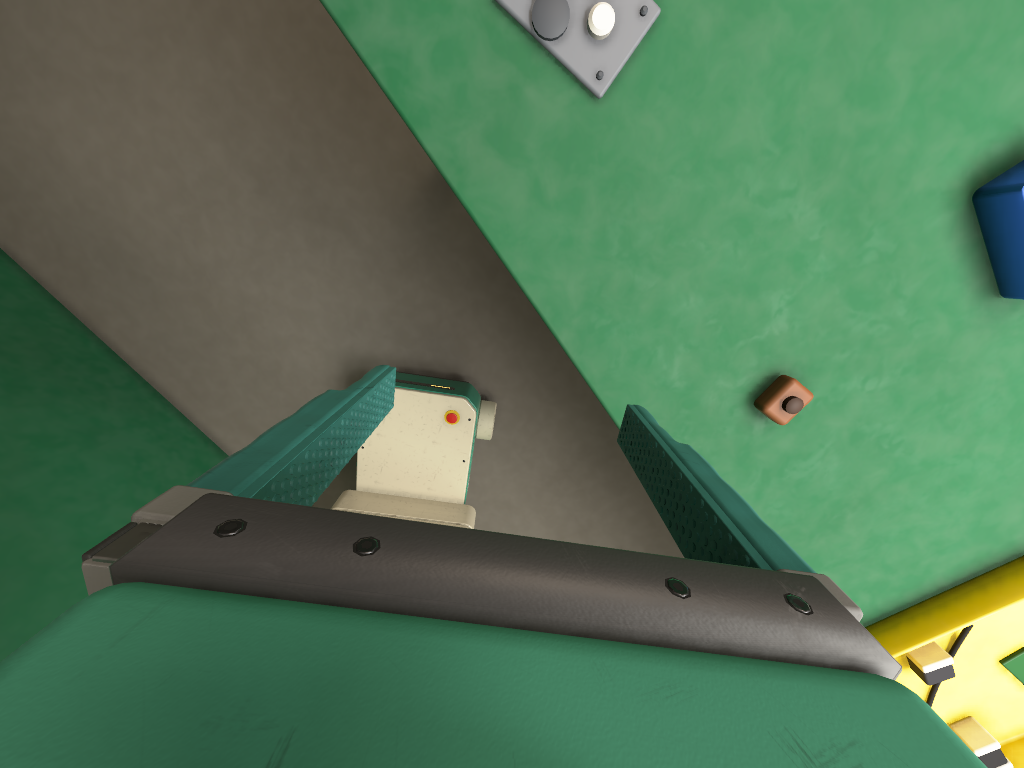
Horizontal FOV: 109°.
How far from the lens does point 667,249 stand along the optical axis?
1.543 feet

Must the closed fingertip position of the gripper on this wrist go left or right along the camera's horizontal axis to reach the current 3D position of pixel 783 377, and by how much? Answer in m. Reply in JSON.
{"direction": "right", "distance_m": 0.378}

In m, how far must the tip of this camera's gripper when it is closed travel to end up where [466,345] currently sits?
1.08

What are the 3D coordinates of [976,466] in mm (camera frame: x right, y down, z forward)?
(724, 129, 574)

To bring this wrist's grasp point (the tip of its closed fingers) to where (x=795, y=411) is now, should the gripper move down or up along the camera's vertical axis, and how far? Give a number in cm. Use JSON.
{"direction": "down", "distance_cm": 2.5}

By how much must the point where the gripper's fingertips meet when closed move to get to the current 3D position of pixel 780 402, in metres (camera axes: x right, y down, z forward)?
(0.369, 0.013, 0.297)

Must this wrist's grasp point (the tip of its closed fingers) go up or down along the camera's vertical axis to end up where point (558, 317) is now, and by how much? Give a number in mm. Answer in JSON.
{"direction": "up", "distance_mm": 102}

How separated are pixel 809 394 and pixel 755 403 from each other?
64mm

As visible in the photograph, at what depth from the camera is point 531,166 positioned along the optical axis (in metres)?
0.44

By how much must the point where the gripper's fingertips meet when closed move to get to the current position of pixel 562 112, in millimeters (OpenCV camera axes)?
(59, -323, 215)

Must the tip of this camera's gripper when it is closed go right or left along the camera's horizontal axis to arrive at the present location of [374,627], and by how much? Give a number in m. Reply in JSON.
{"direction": "left", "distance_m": 0.018}

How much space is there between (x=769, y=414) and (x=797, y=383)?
5.3cm

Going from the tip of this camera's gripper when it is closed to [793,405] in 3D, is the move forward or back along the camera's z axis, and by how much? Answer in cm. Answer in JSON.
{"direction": "forward", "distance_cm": 28.7}

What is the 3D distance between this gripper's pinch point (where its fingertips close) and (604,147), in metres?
0.38

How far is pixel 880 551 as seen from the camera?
0.62m

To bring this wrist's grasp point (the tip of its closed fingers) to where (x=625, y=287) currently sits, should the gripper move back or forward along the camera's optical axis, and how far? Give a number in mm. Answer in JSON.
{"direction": "forward", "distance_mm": 277}

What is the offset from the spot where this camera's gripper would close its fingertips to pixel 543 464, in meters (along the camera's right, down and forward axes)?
(0.122, 0.298, 1.210)

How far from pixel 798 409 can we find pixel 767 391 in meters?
0.04

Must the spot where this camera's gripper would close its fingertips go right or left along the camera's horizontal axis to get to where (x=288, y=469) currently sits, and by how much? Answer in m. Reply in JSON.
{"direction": "left", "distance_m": 0.062}

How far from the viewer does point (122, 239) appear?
1.15 metres
